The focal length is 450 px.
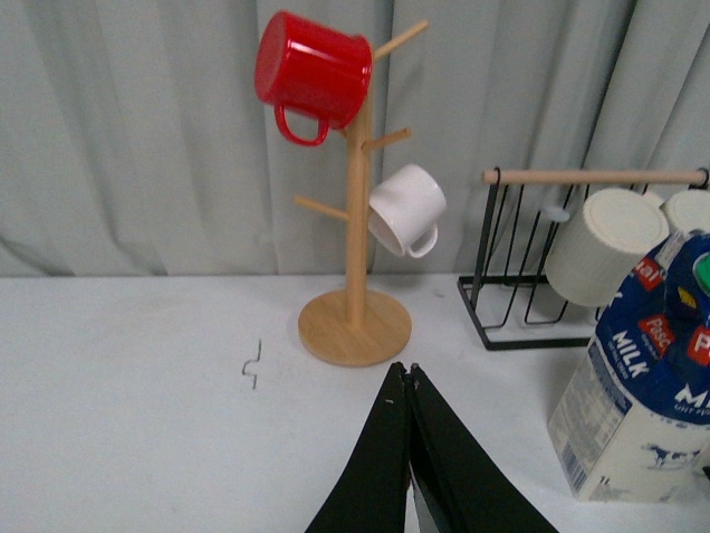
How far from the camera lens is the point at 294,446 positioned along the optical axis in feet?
1.236

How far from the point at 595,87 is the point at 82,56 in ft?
1.702

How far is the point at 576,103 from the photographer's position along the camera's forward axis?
46.8 cm

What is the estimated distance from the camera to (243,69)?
1.423 ft

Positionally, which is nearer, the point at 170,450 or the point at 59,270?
the point at 170,450

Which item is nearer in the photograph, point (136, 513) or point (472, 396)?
point (136, 513)

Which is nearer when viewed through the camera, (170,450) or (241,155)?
(170,450)

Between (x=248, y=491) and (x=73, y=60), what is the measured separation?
42.4cm

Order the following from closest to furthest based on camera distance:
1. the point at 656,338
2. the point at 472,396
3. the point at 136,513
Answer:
the point at 656,338, the point at 136,513, the point at 472,396

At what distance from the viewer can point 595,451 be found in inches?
12.40

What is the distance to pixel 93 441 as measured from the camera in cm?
37.8

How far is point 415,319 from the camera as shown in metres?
0.529

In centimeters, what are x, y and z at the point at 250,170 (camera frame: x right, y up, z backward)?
(-11.5, 10.6, -49.3)

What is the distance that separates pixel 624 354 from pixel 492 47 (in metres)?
0.302

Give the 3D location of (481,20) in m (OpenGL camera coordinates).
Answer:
(0.117, 0.226, -0.410)

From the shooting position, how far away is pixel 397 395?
85mm

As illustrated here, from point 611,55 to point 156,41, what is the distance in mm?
445

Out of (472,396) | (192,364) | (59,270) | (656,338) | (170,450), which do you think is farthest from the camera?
(59,270)

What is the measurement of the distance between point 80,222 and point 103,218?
0.093 ft

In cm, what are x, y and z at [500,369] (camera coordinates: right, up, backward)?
(15.2, -10.7, -46.1)

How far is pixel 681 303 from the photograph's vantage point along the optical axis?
275 mm

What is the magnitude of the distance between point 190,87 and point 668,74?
1.565ft

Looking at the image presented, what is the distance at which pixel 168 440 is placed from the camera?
14.94 inches
